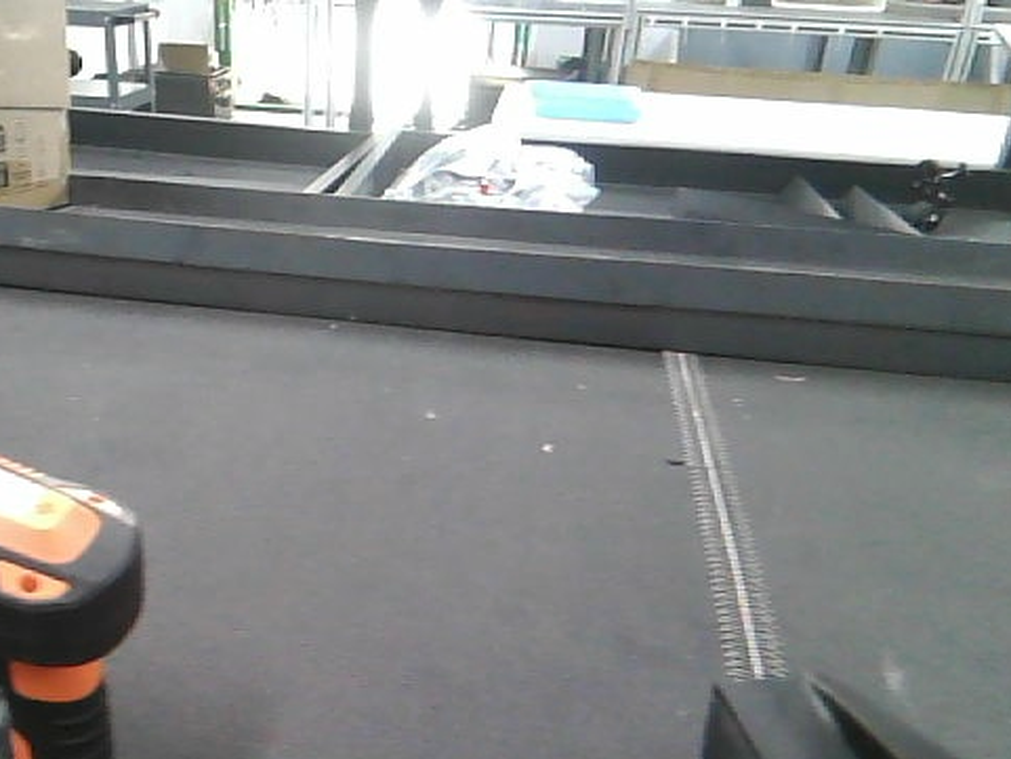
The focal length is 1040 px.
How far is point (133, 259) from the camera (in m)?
0.959
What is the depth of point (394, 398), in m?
0.805
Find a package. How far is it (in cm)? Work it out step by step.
Position in the image: (484, 167)
Endpoints: (417, 160), (593, 173)
Apparent span = sqrt((593 - 417)^2 + (173 - 160)^2) = 176 px
True span: about 27.5 cm
Depth = focal length * true span / apparent span = 1040 * 27.5 / 176 = 162.5 cm
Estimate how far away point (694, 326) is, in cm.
88.8
